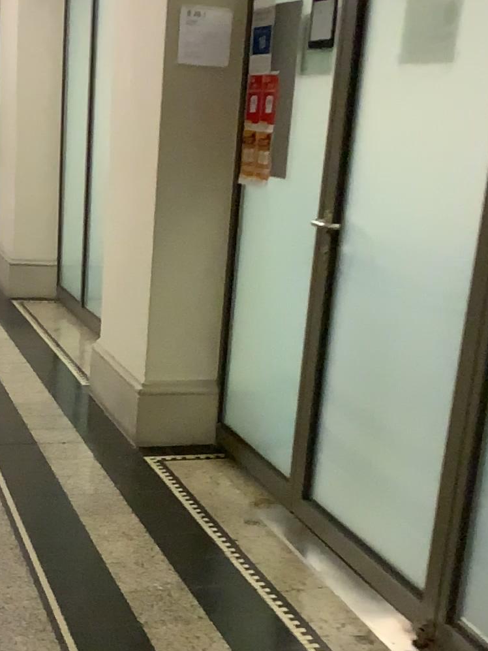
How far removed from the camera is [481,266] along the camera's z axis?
260cm

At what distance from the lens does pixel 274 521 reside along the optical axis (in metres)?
3.55

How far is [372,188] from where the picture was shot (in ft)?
10.9

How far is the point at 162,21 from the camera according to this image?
13.7ft

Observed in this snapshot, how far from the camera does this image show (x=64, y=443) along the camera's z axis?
13.8 ft

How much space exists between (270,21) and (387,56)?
2.82 ft

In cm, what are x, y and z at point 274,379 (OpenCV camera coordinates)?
(12, 22, 417)

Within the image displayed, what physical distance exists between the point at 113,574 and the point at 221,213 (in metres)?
1.71

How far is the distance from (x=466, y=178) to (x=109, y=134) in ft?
7.48

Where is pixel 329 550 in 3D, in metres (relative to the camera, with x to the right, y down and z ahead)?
(0.28, 0.73, 3.32)

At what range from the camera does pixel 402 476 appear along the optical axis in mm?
3047

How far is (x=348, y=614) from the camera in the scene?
2916mm

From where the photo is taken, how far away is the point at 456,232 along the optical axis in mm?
2795

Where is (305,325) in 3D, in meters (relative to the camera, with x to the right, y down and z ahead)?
(0.20, 0.00, 3.55)

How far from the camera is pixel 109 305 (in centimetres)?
477
